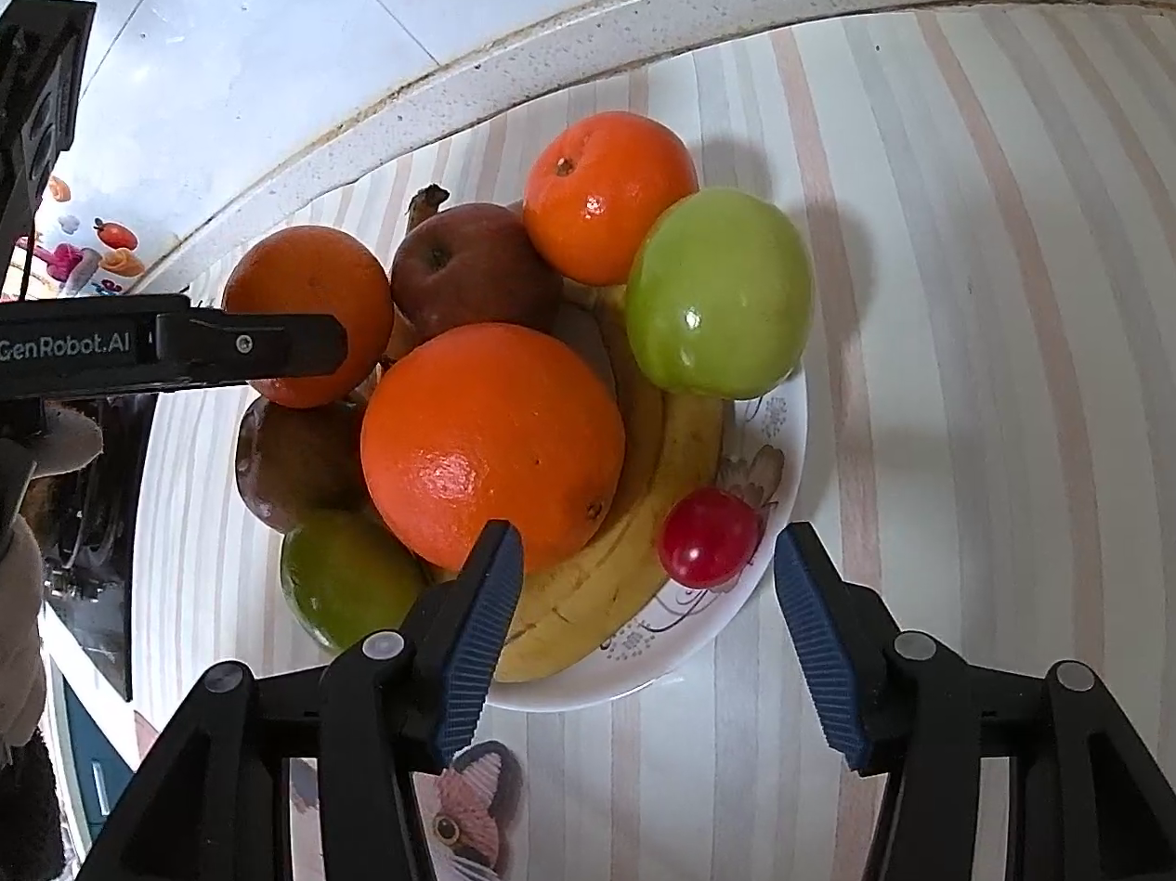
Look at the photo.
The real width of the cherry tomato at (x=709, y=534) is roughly 0.031 metres.
